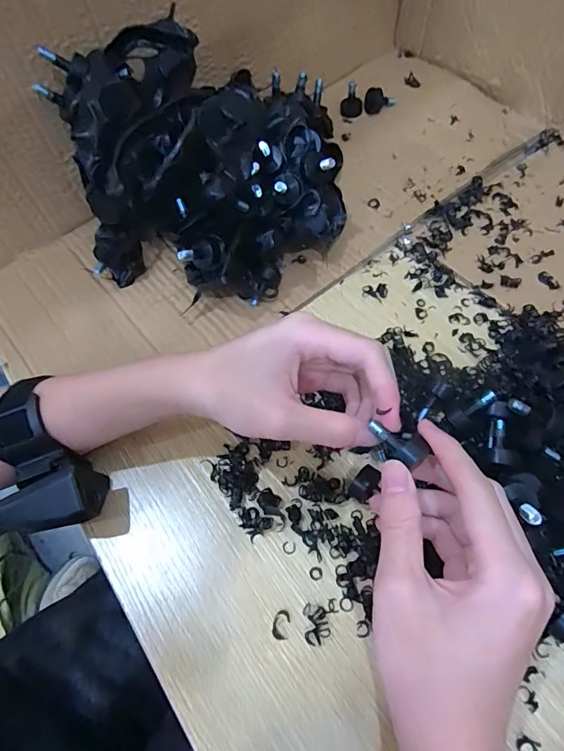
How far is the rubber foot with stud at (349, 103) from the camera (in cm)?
49.0
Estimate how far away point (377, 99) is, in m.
0.482
